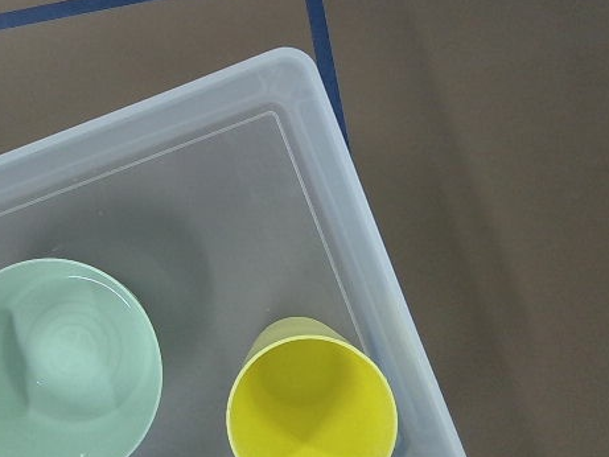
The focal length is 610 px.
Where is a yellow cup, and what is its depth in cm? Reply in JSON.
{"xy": [312, 404], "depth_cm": 34.4}
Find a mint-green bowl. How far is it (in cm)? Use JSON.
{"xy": [50, 365], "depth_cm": 36.4}
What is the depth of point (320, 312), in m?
0.36
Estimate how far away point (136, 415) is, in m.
0.35
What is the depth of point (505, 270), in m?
0.36
